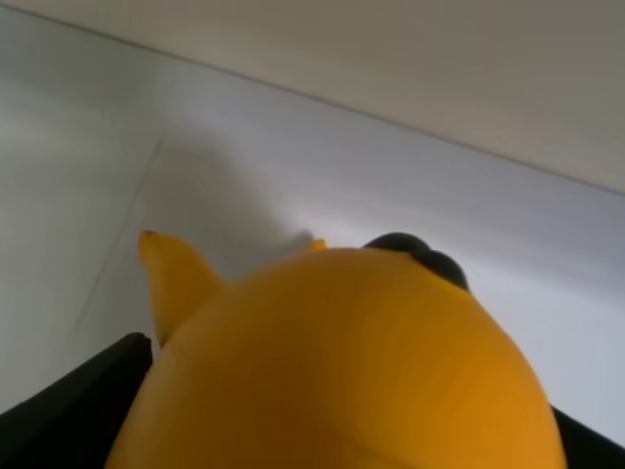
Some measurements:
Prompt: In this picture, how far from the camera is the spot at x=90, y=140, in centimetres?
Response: 18.7

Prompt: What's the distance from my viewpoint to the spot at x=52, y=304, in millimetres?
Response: 156

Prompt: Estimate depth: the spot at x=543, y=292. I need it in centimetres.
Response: 20.1

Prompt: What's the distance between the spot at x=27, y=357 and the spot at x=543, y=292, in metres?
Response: 0.218

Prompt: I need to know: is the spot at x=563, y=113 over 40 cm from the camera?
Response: no

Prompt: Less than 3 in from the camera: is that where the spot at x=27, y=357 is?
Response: no

